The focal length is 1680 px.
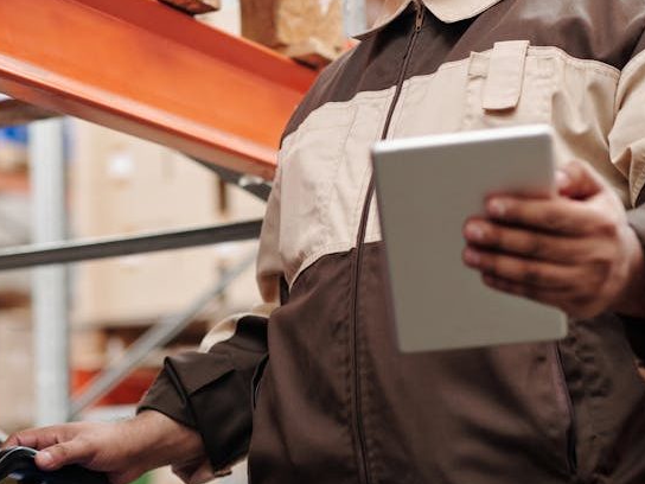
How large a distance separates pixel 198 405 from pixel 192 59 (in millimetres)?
672

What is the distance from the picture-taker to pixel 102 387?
5297mm

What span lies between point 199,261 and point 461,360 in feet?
16.1

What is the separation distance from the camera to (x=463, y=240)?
164 centimetres

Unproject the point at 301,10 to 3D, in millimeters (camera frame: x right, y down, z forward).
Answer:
(-37, -426, 3088)

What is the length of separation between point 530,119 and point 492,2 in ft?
0.74

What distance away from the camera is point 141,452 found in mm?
2317

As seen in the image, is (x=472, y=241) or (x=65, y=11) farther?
(x=65, y=11)

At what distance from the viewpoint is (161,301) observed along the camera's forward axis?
7011 mm

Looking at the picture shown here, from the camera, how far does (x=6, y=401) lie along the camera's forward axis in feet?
26.5

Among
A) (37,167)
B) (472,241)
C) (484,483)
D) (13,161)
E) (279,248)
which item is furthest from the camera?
(13,161)

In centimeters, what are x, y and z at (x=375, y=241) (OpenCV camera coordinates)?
(7, 0, 212)

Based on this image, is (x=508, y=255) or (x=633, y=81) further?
(x=633, y=81)

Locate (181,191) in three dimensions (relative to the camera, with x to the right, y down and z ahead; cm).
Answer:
(-57, -20, 678)

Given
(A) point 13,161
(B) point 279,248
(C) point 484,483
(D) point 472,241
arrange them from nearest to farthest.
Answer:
(D) point 472,241
(C) point 484,483
(B) point 279,248
(A) point 13,161

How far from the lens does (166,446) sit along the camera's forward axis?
2.34 meters

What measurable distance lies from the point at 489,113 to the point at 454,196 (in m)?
0.52

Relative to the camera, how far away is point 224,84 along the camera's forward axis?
113 inches

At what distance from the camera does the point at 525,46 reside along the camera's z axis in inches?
83.2

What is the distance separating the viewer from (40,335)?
584 centimetres

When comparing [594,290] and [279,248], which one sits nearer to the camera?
[594,290]

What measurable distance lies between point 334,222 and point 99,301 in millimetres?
5144

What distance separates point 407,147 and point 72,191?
23.0ft
